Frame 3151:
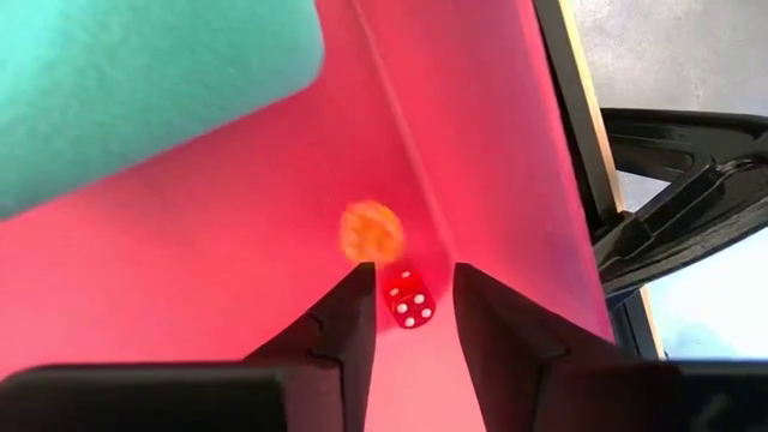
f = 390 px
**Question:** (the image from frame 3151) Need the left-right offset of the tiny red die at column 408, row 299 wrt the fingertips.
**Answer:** left by 0.1 in

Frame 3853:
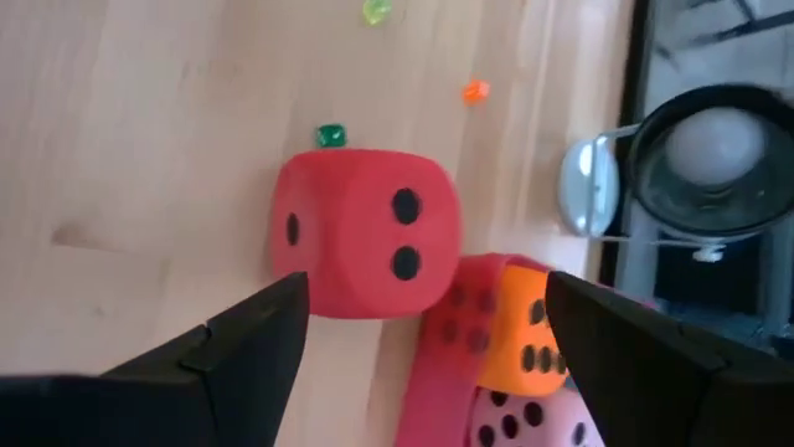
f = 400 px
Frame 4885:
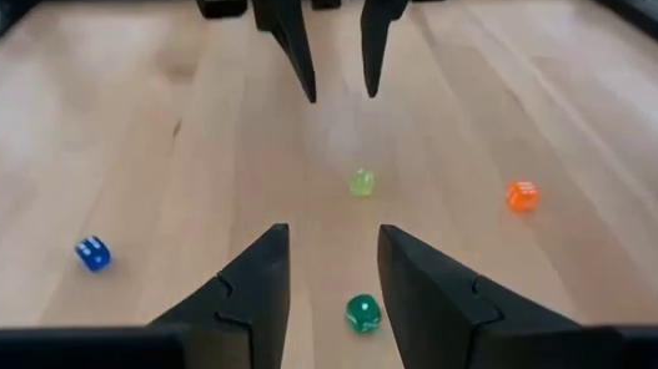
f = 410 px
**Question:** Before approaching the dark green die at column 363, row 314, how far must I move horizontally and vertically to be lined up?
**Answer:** right by 0.8 in and down by 3.2 in

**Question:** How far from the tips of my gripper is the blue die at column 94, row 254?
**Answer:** 7.0 in

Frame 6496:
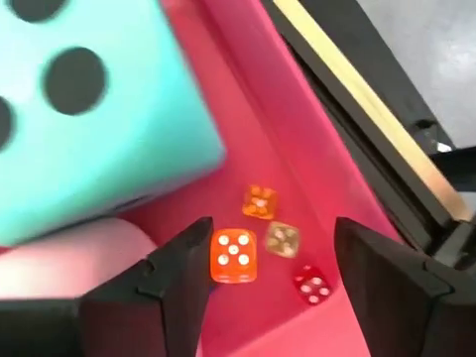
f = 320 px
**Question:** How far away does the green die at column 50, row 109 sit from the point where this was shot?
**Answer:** 3.1 in

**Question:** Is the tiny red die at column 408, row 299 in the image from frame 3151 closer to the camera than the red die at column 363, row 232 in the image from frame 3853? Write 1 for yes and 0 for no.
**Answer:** 1

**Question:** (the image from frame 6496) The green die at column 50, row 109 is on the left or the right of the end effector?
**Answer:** left

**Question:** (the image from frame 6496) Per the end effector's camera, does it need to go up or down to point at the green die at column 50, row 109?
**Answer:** up

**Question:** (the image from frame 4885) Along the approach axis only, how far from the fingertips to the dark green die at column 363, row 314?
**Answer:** 2.7 in

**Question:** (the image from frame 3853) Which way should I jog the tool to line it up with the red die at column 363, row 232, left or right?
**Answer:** left

